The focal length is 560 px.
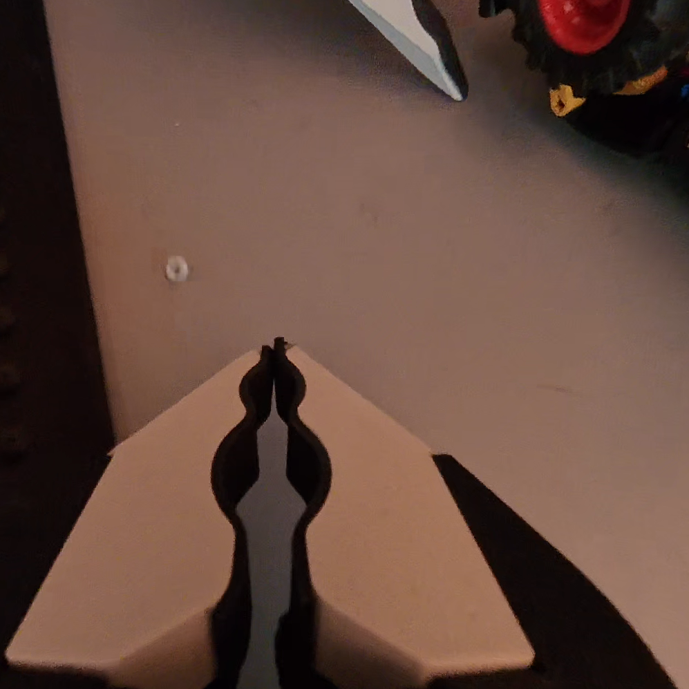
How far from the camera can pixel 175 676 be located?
0.06 meters

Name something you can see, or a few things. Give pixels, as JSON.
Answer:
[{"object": "tiny clear stud", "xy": [176, 269]}]

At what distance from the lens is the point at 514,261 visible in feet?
0.67

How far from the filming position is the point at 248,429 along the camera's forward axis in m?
0.10

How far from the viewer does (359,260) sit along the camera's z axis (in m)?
0.20

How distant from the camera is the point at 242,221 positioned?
212mm

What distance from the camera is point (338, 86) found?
242mm
